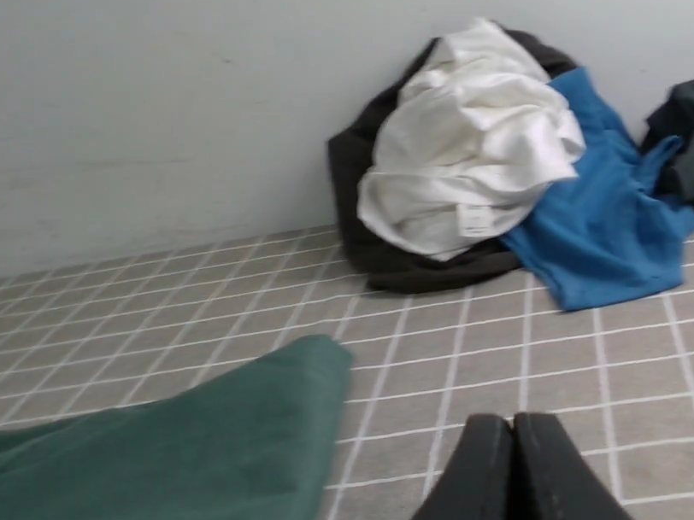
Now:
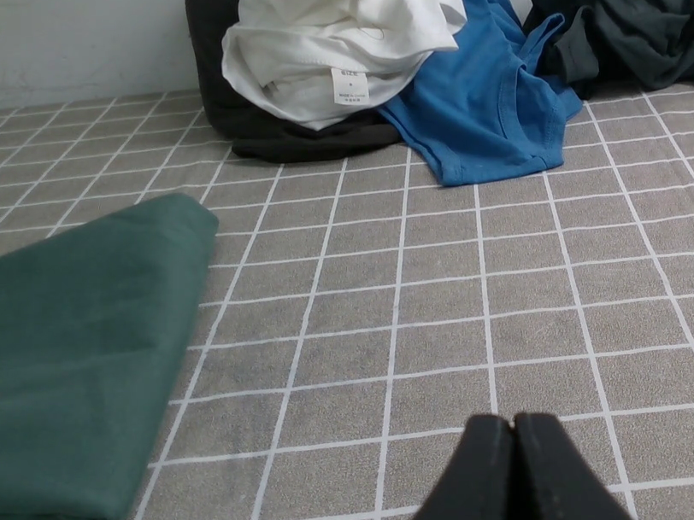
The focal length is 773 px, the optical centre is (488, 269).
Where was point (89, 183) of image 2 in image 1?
[236, 321]
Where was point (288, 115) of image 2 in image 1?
[417, 249]
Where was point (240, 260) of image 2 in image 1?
[373, 395]
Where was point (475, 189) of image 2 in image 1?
[595, 312]
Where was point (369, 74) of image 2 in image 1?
[492, 207]
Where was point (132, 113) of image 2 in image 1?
[277, 251]
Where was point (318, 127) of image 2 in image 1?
[445, 258]
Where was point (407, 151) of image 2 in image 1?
[528, 276]
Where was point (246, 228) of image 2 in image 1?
[378, 361]
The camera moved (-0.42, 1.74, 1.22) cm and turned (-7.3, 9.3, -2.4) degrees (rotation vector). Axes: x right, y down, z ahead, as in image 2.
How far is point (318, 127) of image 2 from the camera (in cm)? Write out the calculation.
In image 1: (445, 258)
Lens distortion: small
Corrected for the turn = (445, 258) rotated by (7.3, -9.3, 2.4) degrees = (318, 153)
Shift in y = 153 - 127 = 26 px
Pixels from centre = 153 - 269 = -116 px
Depth = (focal length · move down - pixels from centre · move ahead) / shift = (773 · 1.74 - (-116) · 1.22) / 26 = (1345.02 - (-141.52)) / 26 = 1486.54 / 26 = 57.2 cm
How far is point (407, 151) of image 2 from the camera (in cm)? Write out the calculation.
In image 1: (528, 276)
Lens distortion: small
Corrected for the turn = (528, 276) rotated by (7.3, -9.3, 2.4) degrees = (404, 176)
Shift in y = 176 - 151 = 25 px
Pixels from centre = 176 - 269 = -93 px
Depth = (focal length · move down - pixels from centre · move ahead) / shift = (773 · 1.74 - (-93) · 1.22) / 25 = (1345.02 - (-113.46)) / 25 = 1458.48 / 25 = 58.3 cm
